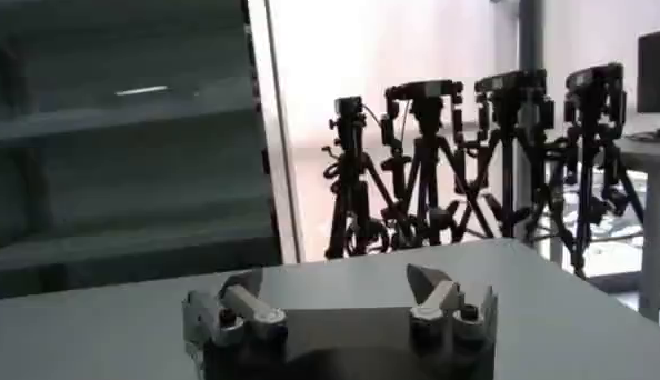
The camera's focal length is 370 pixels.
(1) From the camera's point of view, how much farther is the spot at pixel (412, 70) than the spot at pixel (117, 153)? Report lengths in feet. Reply in plain English.
Solution: The spot at pixel (412, 70) sits 0.7 ft further back.
(2) is the camera less than 2 ft away from the spot at pixel (20, 226)
Yes or no?
Solution: no
(3) Distance of the spot at pixel (42, 179) from the lens? Report lengths in feet. Reply in plain English.
Solution: Approximately 4.4 ft.
(4) Looking at this photo, what's the depth of the spot at pixel (493, 121)? Report lengths in feet. Reply in plain English.
Solution: It's 4.1 ft away.
(5) In this image, which is closer: the spot at pixel (323, 103) or the spot at pixel (107, 248)? Reply in plain English.
Solution: The spot at pixel (107, 248) is closer.
